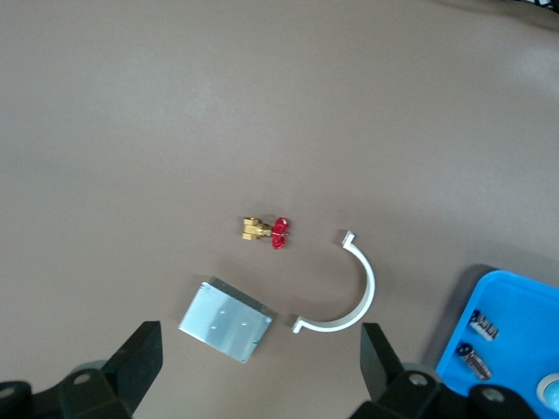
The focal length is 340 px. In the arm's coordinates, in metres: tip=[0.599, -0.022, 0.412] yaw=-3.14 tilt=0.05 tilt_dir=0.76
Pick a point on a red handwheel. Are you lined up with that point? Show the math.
Red handwheel: pixel (280, 229)
Spot straight below the gripper: (284, 222)
Error right in the image: about -0.006 m
Error up in the image: about -0.009 m
Image right, in the arm's axes = (cos(yaw), sin(yaw)) = (cos(-3.14), sin(-3.14)) = (-1.000, -0.002)
Image up, in the arm's axes = (-sin(yaw), cos(yaw)) = (0.002, -1.000)
Move = error right * image right + error up * image up = -0.006 * (-1.000, -0.002) + (-0.009) * (0.002, -1.000) = (0.006, 0.009) m
New position = tip + move = (0.599, -0.022) + (0.006, 0.009) = (0.605, -0.013) m
Distance to move = sqrt(0.006^2 + 0.009^2) = 0.011 m
Lined up (within 0.02 m)? 0.011 < 0.02, so yes
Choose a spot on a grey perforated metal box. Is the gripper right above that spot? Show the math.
Grey perforated metal box: pixel (225, 319)
Spot straight below the gripper: (284, 222)
Error right in the image: about -0.101 m
Error up in the image: about -0.163 m
Image right, in the arm's axes = (cos(yaw), sin(yaw)) = (cos(-3.14), sin(-3.14)) = (-1.000, -0.002)
Image up, in the arm's axes = (-sin(yaw), cos(yaw)) = (0.002, -1.000)
Move = error right * image right + error up * image up = -0.101 * (-1.000, -0.002) + (-0.163) * (0.002, -1.000) = (0.101, 0.163) m
New position = tip + move = (0.599, -0.022) + (0.101, 0.163) = (0.700, 0.141) m
Distance to move = sqrt(0.101^2 + 0.163^2) = 0.192 m
Lined up (within 0.02 m)? 0.192 >= 0.02, so no
